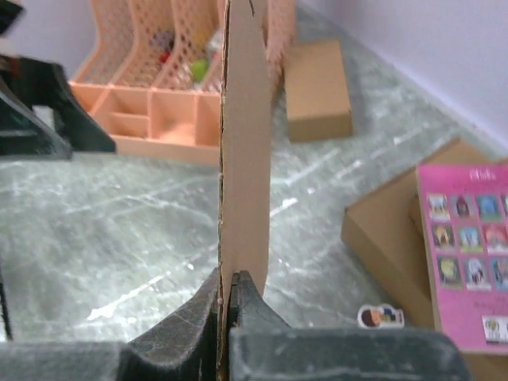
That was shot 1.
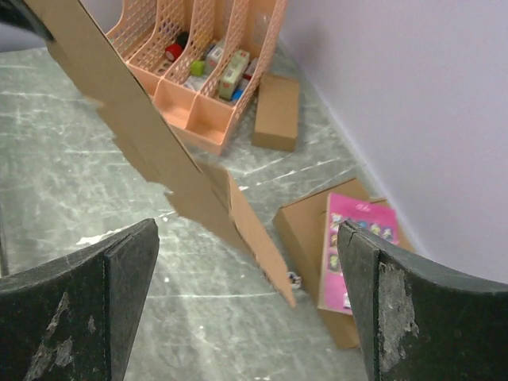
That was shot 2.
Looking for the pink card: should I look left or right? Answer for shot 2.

right

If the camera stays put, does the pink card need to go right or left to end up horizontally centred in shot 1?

left

